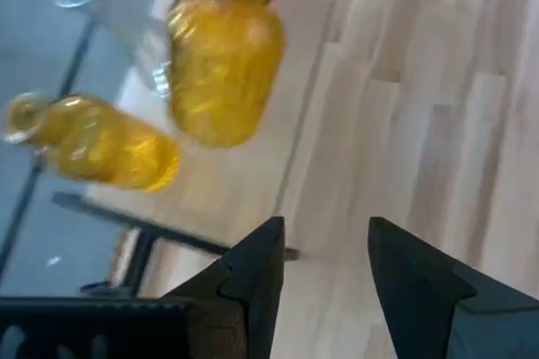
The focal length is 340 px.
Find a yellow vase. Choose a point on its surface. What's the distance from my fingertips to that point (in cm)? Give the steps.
Where the fingertips would meet: pixel (331, 232), depth ~ 11.0 cm
Yellow vase: pixel (225, 25), depth ~ 16.1 cm
Forward = object depth - fingertip depth = 16.1 - 11.0 = 5.1 cm
Right of the fingertips ~ -4.6 cm
Down from the fingertips ~ -8.9 cm
Straight-line distance = sqrt(forward**2 + right**2 + down**2) = sqrt(5.1**2 + (-4.6)**2 + (-8.9)**2) = 11.2 cm
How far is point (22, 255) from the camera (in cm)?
154.5
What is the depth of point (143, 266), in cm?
46.3
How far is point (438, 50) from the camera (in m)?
0.44
